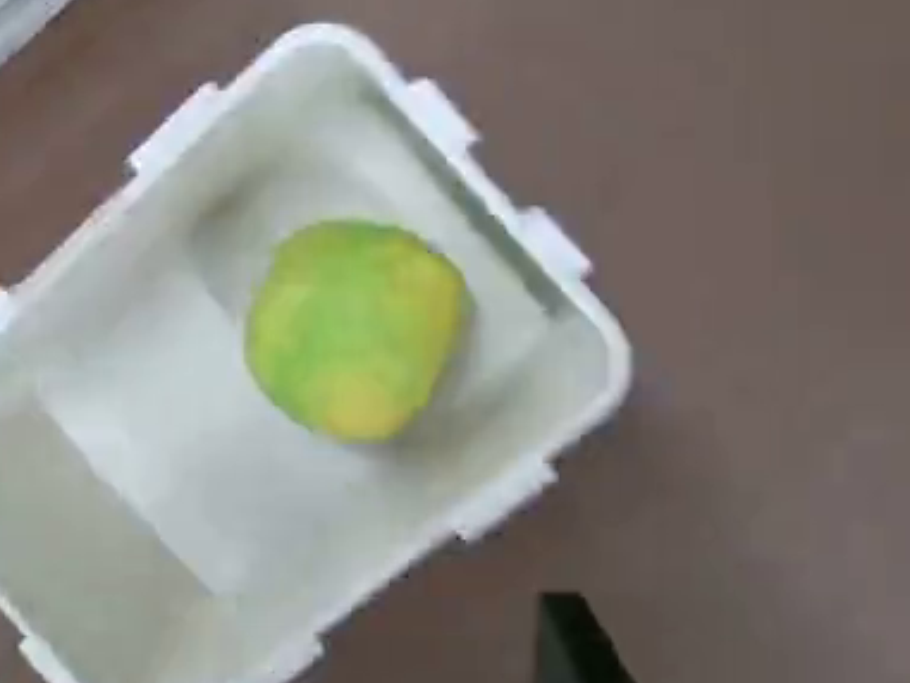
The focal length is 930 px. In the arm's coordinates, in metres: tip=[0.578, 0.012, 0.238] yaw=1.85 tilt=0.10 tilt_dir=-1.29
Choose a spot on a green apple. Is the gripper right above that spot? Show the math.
Green apple: pixel (357, 328)
Where the gripper would land: (354, 382)
Gap right in the picture ≈ 0.001 m
Gap up in the picture ≈ 0.019 m
Picture right, in the arm's axes = (cos(yaw), sin(yaw)) = (cos(1.85), sin(1.85)) = (-0.276, 0.961)
Picture up, in the arm's axes = (-sin(yaw), cos(yaw)) = (-0.961, -0.276)
Move = gap right × picture right + gap up × picture up = 0.001 × (-0.276, 0.961) + 0.019 × (-0.961, -0.276) = (-0.019, -0.004) m
Goal = tip + move = (0.578, 0.012) + (-0.019, -0.004) = (0.559, 0.008) m
Distance to move = √((-0.019)² + (-0.004)²) = 0.019 m
Lined up (within 0.02 m)? 0.019 < 0.02, so yes
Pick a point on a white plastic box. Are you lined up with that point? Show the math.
White plastic box: pixel (115, 213)
Where the gripper would land: (354, 382)
Gap right in the picture ≈ -0.072 m
Gap up in the picture ≈ 0.062 m
Picture right, in the arm's axes = (cos(yaw), sin(yaw)) = (cos(1.85), sin(1.85)) = (-0.276, 0.961)
Picture up, in the arm's axes = (-sin(yaw), cos(yaw)) = (-0.961, -0.276)
Move = gap right × picture right + gap up × picture up = -0.072 × (-0.276, 0.961) + 0.062 × (-0.961, -0.276) = (-0.040, -0.086) m
Goal = tip + move = (0.578, 0.012) + (-0.040, -0.086) = (0.538, -0.074) m
Distance to move = √((-0.040)² + (-0.086)²) = 0.095 m
Lined up (within 0.02 m)? 0.095 ≥ 0.02, so no
